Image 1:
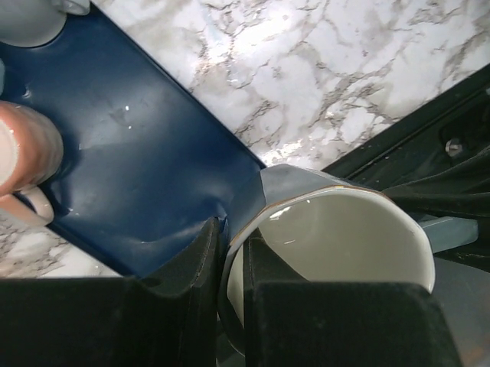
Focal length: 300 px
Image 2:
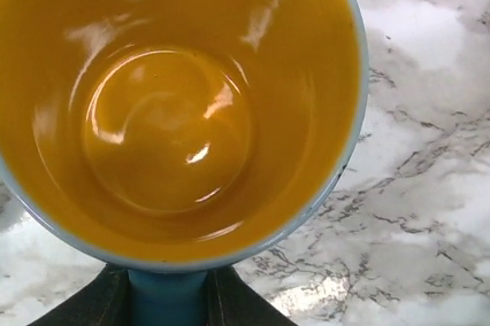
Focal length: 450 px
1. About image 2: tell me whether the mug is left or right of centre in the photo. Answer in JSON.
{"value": "left"}
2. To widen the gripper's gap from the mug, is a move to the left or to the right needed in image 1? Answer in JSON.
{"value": "right"}
